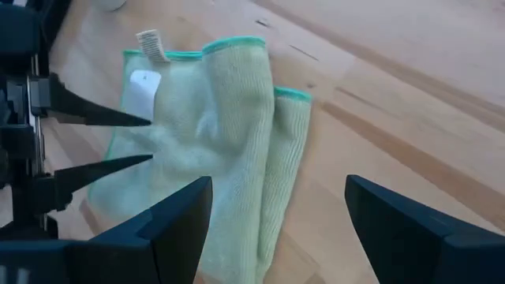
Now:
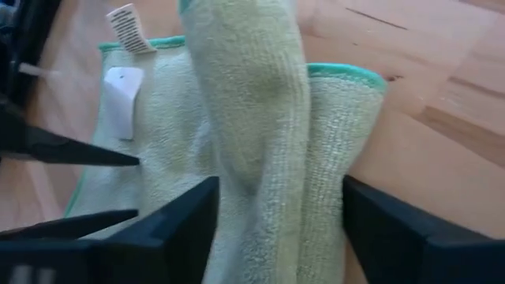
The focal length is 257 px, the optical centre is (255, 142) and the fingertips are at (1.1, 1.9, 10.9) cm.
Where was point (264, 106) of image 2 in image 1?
[250, 109]
